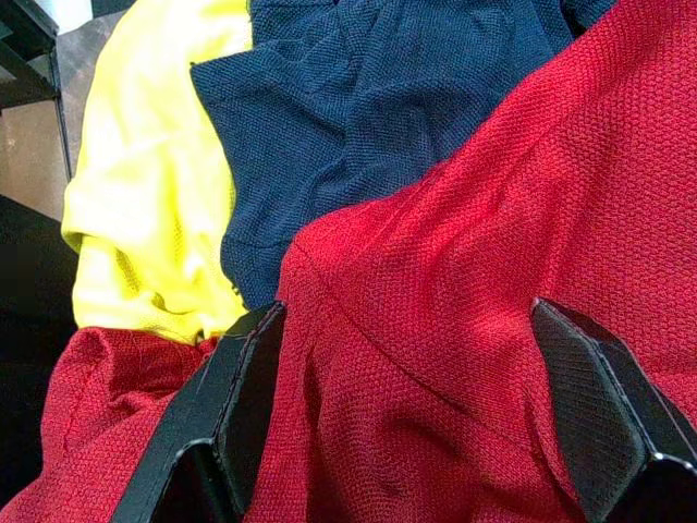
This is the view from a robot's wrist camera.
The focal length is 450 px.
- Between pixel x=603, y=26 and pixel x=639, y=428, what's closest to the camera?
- pixel x=639, y=428
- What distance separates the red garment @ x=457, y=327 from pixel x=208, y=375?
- 6.1cm
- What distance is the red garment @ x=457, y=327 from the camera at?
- 11.1cm
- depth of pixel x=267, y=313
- 9.7cm
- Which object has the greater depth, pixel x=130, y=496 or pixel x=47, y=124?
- pixel x=47, y=124
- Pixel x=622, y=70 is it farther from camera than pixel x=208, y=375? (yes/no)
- yes
